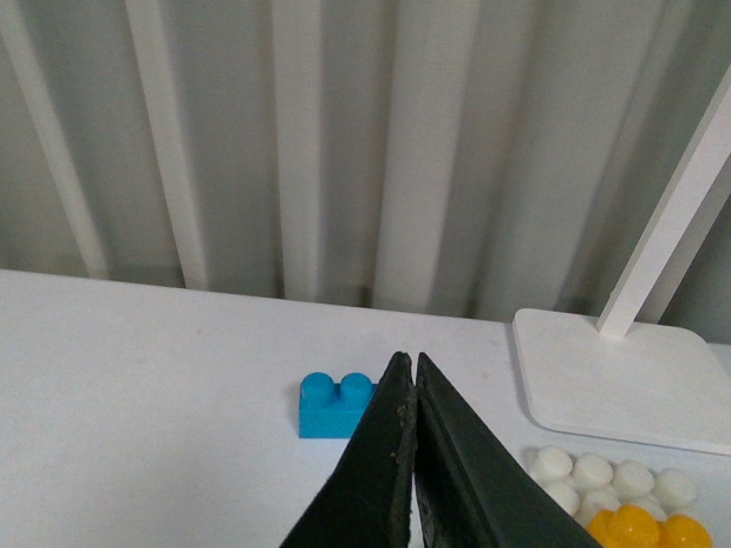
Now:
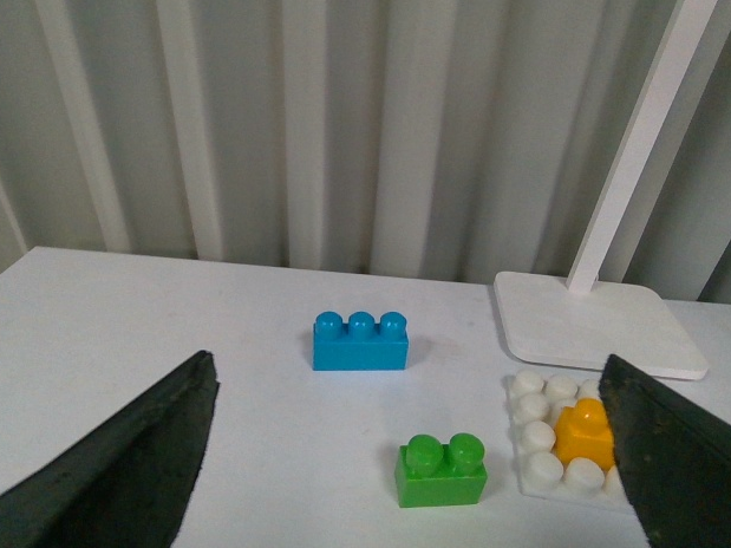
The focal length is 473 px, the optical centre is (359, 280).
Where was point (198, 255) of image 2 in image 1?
[181, 278]
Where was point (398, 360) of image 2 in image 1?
hidden
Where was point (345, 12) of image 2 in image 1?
[344, 7]
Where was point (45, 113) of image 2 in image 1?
[3, 120]
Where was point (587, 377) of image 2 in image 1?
[625, 455]
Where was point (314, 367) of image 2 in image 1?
[300, 435]
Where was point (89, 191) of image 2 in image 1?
[58, 206]
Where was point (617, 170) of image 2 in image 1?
[668, 204]
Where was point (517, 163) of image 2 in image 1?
[545, 186]
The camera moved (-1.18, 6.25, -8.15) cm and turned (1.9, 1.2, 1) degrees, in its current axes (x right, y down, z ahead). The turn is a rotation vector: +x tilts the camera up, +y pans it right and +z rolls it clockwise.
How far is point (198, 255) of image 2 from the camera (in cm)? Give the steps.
In image 1: (181, 278)
Lens distortion: small
Without the rotation = (181, 278) rotated by (-1.9, -1.2, -1) degrees = (170, 297)
Disparity in y = 297 - 255 = 42 px
Pixels from centre = 297 - 280 = 17 px
Depth = (focal length * move down - pixels from centre * move ahead) / disparity = (473 * 6.25 - 17 * (-8.15)) / 42 = (2956.25 - (-138.55)) / 42 = 3094.8 / 42 = 73.7 cm
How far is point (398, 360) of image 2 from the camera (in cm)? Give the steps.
In image 1: hidden, so can't triangulate
Depth ≈ 49.8 cm
